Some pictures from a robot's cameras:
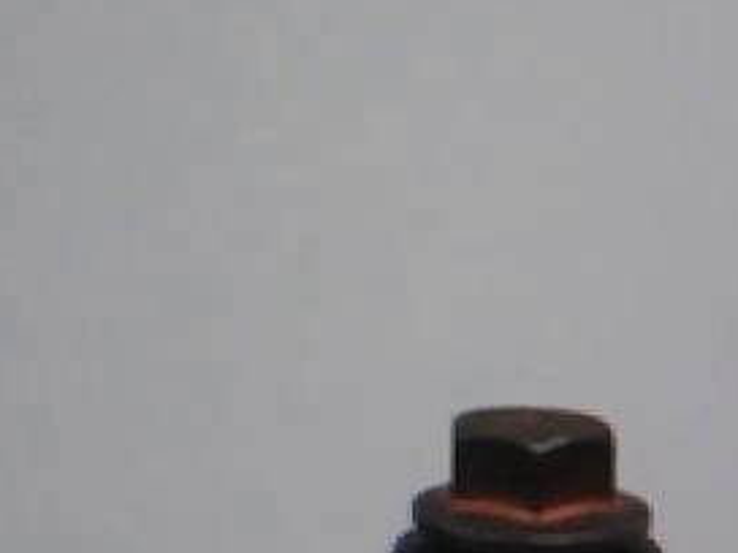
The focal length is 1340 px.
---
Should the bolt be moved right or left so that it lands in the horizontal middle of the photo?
left
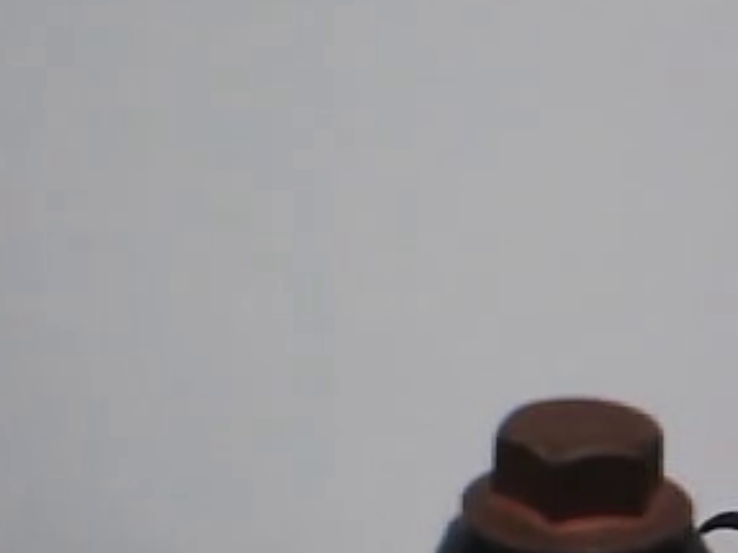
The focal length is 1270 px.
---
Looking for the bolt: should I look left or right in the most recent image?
right
